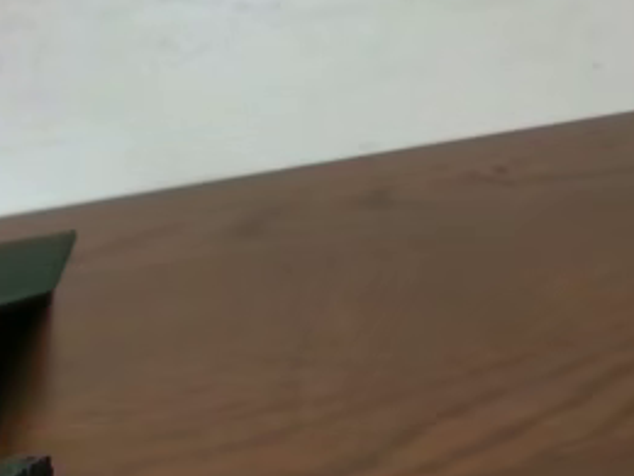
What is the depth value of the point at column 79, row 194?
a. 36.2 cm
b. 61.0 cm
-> b
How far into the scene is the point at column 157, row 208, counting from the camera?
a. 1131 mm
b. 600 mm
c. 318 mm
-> b
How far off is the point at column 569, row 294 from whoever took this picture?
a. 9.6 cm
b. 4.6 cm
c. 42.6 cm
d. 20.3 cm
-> c
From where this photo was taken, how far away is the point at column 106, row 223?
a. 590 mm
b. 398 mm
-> a
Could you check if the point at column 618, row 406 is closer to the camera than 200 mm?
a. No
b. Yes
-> a
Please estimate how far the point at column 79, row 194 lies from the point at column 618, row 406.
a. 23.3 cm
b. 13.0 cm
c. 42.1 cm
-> c
